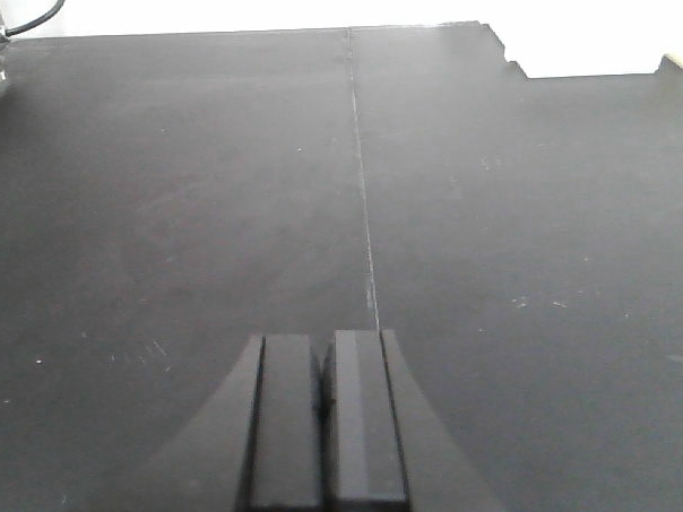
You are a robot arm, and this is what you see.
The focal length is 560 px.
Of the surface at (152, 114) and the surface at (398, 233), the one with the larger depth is the surface at (152, 114).
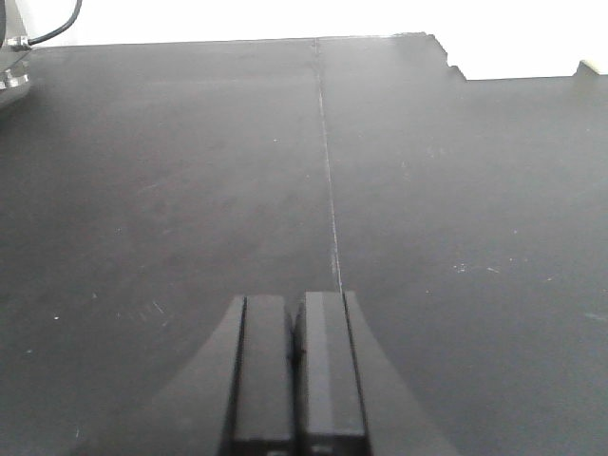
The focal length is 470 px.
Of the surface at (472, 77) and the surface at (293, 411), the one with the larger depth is the surface at (472, 77).
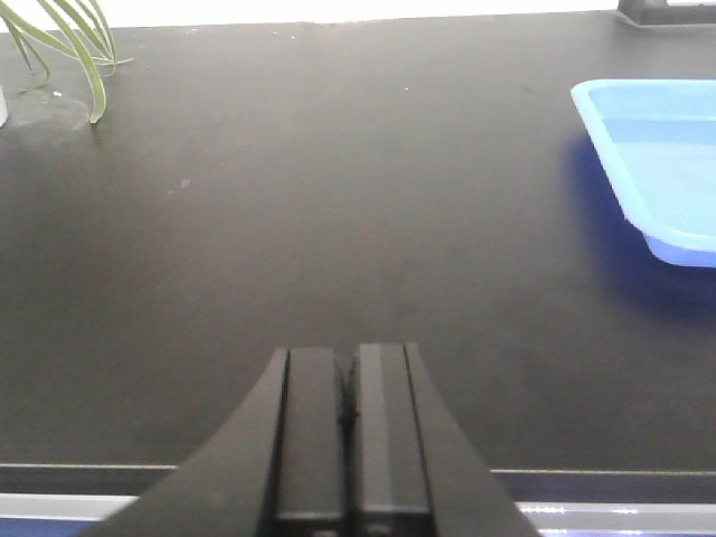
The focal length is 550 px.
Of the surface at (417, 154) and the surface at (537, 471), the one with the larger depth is the surface at (417, 154).
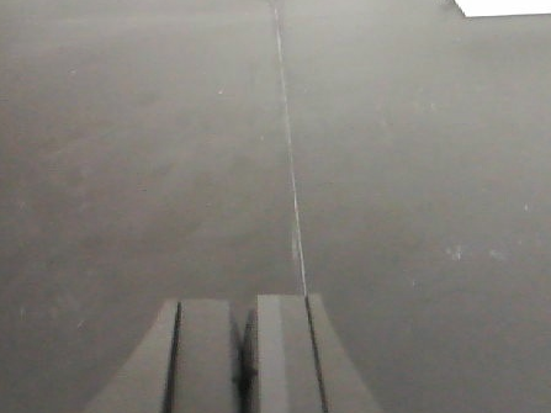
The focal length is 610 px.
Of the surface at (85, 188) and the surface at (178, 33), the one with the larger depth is the surface at (178, 33).
